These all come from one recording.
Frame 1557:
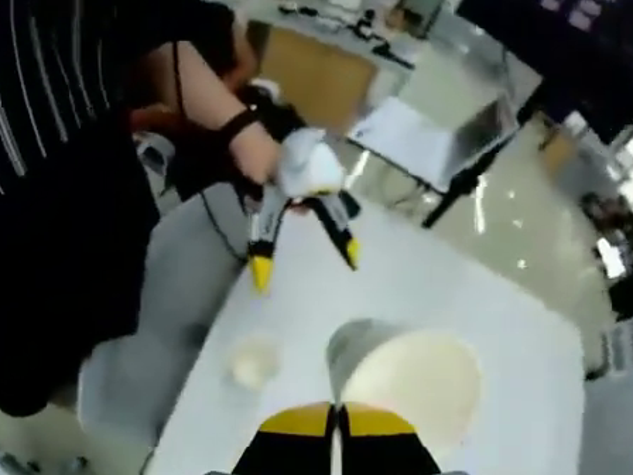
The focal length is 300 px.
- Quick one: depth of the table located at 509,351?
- 0.647 metres or so.
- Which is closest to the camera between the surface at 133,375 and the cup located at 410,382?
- It's the cup located at 410,382.
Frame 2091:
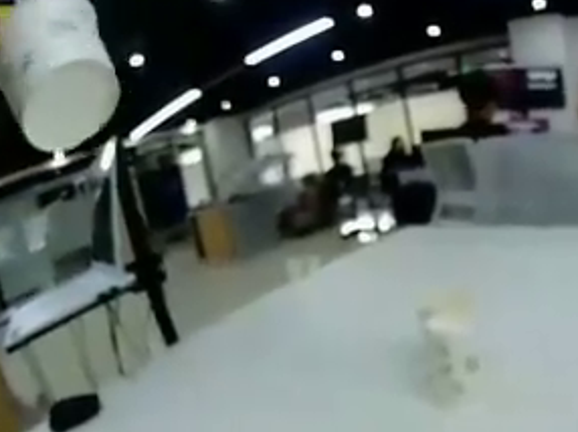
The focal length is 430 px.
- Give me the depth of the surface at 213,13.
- Roughly 4.201 metres from the viewpoint.
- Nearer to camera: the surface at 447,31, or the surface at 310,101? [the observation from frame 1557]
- The surface at 310,101, it seems.
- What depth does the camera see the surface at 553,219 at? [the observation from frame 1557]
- About 3.140 metres.
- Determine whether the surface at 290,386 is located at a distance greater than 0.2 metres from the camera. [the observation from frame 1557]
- Yes
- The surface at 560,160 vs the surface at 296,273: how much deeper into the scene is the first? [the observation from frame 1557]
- I'd say 3.053 metres.
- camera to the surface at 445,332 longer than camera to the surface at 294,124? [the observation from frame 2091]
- No
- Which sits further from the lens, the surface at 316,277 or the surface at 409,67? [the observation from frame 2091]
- It would be the surface at 409,67.
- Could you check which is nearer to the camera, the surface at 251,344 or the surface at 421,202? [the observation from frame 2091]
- It looks like the surface at 251,344 is nearer.
